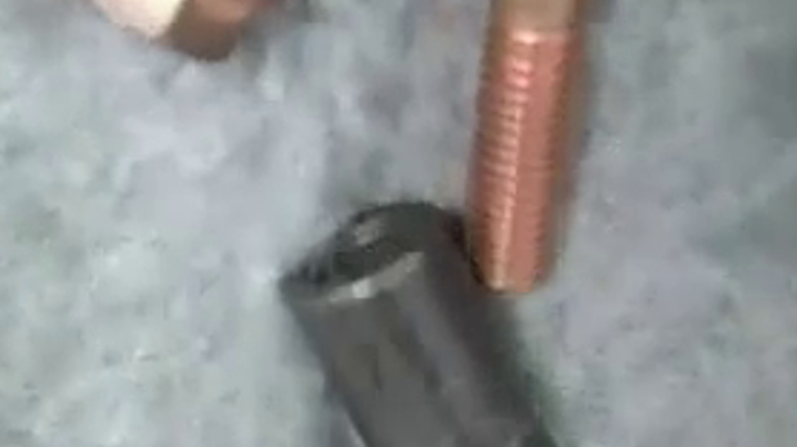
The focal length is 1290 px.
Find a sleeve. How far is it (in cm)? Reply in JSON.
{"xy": [422, 376], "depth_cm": 13.2}
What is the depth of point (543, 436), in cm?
14.1
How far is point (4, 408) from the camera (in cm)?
13.7
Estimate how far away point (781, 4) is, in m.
0.129
